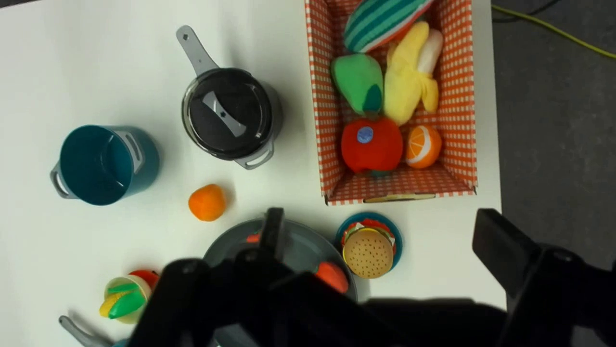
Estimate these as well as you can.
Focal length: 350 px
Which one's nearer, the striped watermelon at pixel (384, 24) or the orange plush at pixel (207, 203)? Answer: The striped watermelon is nearer.
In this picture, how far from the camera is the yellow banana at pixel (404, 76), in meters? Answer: Looks like 0.432 meters.
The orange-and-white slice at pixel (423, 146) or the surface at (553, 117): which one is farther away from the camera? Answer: It's the surface at (553, 117).
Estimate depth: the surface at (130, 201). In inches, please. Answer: The camera is 23.1 inches from the surface at (130, 201).
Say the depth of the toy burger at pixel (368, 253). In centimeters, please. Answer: It's roughly 48.0 centimeters from the lens.
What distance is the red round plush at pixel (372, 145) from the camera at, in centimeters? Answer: 43.9 centimeters, roughly.
